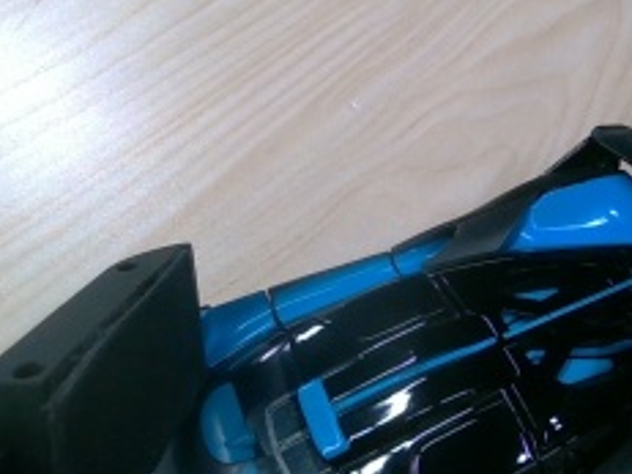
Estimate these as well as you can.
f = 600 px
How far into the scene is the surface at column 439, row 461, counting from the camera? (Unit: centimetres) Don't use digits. Seven centimetres.
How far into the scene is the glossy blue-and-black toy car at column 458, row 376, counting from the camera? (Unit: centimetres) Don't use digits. Eight centimetres.
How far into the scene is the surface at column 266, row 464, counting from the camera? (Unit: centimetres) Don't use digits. Eight centimetres.
